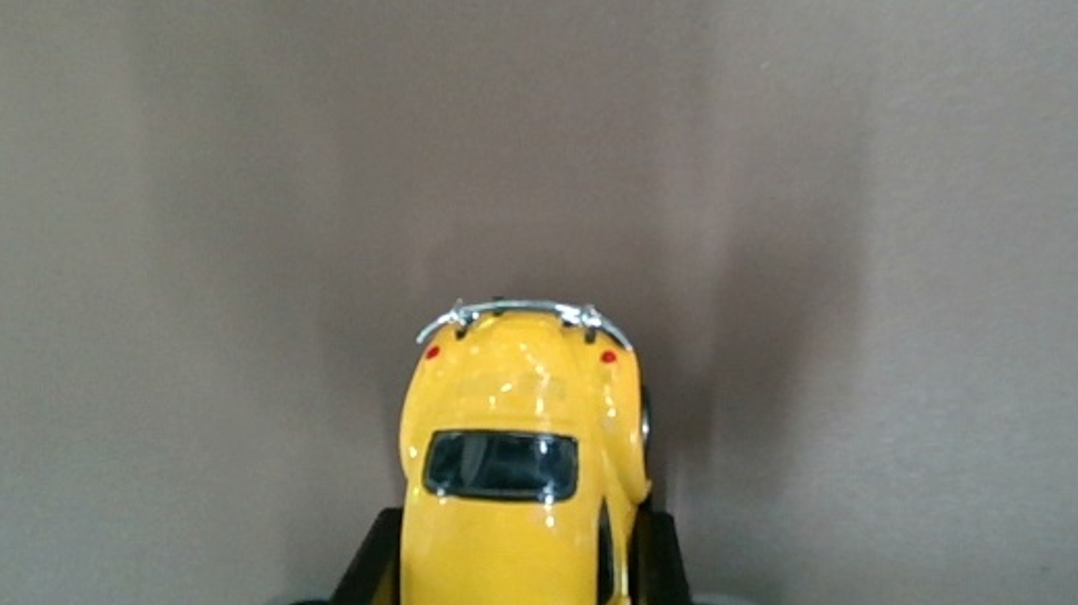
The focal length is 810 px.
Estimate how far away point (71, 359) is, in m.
0.182
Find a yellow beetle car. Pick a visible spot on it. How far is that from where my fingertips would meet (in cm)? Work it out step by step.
Where the fingertips would meet: at (530, 558), depth ≈ 16.4 cm
Yellow beetle car: at (525, 409), depth ≈ 13.6 cm
Ahead = object depth - fingertip depth = 13.6 - 16.4 = -2.8 cm
Right of the fingertips ≈ 0.1 cm
Down from the fingertips ≈ -3.6 cm
Straight-line distance = √(ahead² + right² + down²) = √((-2.8)² + 0.1² + (-3.6)²) = 4.6 cm
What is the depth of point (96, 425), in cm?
18.4
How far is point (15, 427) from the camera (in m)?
0.189
